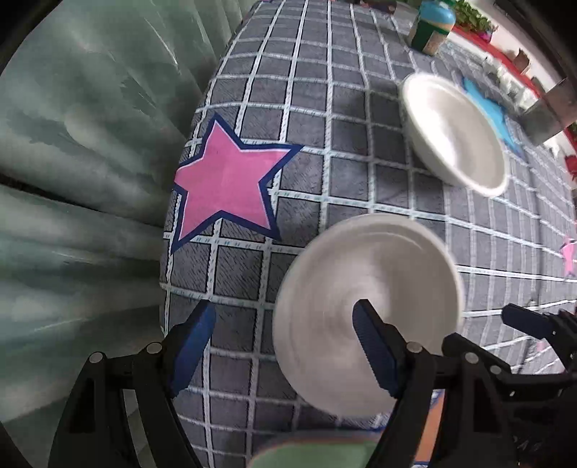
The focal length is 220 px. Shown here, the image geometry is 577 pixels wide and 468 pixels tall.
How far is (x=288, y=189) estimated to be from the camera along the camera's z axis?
186mm

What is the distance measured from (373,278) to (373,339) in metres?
0.084

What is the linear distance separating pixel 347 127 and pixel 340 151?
1.16 inches

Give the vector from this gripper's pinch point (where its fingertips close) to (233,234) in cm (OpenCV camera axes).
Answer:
(-4.4, -4.1, 5.2)

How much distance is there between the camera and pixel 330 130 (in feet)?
0.631

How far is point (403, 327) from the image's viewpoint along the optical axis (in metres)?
0.153

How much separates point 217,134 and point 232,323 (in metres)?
0.177

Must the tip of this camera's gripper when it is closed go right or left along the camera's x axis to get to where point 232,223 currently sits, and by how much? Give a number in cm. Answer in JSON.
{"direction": "left", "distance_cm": 4.5}

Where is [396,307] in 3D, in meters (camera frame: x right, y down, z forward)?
(0.090, 0.053, 0.158)

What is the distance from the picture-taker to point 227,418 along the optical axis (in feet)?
0.525

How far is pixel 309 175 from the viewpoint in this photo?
188 mm

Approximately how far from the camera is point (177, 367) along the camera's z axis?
6.4cm

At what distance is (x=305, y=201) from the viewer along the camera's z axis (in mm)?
185

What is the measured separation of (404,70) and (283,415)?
0.433m

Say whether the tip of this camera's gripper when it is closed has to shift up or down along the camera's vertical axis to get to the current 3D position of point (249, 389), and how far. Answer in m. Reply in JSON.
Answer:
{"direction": "down", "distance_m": 0.098}

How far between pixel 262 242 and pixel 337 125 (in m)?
0.134

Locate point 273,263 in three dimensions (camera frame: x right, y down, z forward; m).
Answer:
(-0.010, 0.018, 0.179)

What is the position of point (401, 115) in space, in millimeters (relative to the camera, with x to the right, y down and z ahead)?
(130, -142, 194)

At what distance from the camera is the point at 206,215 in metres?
0.185

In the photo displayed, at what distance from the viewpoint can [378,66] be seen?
0.203m

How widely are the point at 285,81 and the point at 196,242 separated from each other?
0.195 metres

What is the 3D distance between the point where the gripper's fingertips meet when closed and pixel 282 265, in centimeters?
5.1
